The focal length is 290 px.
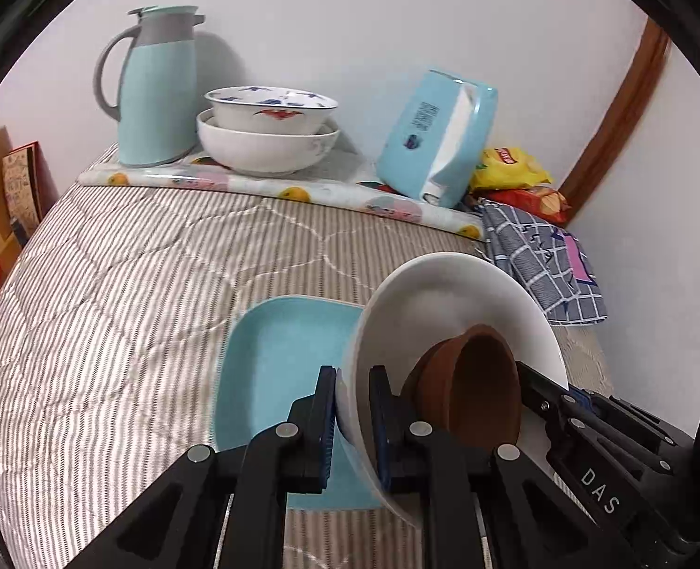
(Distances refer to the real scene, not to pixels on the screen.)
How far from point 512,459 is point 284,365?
0.548 feet

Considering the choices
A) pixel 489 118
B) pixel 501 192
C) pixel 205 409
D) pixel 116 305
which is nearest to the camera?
pixel 205 409

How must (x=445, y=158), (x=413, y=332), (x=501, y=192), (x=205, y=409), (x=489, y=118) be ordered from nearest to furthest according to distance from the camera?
(x=413, y=332)
(x=205, y=409)
(x=489, y=118)
(x=445, y=158)
(x=501, y=192)

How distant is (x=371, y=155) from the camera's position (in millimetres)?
497

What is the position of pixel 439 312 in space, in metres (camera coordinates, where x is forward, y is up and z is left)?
(0.142, -0.014, -0.046)

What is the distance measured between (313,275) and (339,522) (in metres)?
0.216

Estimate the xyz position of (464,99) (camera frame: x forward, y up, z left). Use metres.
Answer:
(0.285, 0.233, -0.142)

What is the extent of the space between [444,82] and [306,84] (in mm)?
220

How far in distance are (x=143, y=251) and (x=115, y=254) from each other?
0.118 feet

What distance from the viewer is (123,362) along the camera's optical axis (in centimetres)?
16.9

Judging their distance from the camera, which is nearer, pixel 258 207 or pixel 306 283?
pixel 306 283

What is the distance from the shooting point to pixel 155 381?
170 mm

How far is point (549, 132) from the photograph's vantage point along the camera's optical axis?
44.9 cm

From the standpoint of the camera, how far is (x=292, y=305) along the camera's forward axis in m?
0.204

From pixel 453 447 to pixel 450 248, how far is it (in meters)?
0.339

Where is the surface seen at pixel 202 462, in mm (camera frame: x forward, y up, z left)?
(58, -47, 39)

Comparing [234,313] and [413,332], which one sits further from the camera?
[234,313]

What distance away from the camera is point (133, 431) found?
141 mm

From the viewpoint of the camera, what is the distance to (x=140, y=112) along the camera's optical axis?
0.250 metres

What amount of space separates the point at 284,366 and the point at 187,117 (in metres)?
0.370

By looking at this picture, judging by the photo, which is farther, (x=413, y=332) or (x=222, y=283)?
(x=222, y=283)

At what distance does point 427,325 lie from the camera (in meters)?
0.140

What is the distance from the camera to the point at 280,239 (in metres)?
0.296
